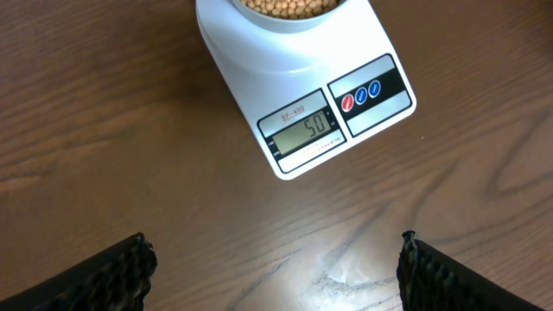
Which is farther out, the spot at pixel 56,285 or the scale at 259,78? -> Between the spot at pixel 56,285 and the scale at 259,78, the greater distance from the camera belongs to the scale at 259,78.
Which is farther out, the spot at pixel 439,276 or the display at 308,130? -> Between the spot at pixel 439,276 and the display at 308,130, the greater distance from the camera belongs to the display at 308,130.
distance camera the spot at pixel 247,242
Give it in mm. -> From where the picture was taken, the spot at pixel 247,242 is about 269 millimetres away.
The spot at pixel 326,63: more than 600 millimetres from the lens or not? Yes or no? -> no
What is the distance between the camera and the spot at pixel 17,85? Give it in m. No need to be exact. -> The estimated depth of the spot at pixel 17,85 from the camera is 0.26 metres.
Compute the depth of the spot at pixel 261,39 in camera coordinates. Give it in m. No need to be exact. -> The estimated depth of the spot at pixel 261,39 from the camera is 0.23 metres.
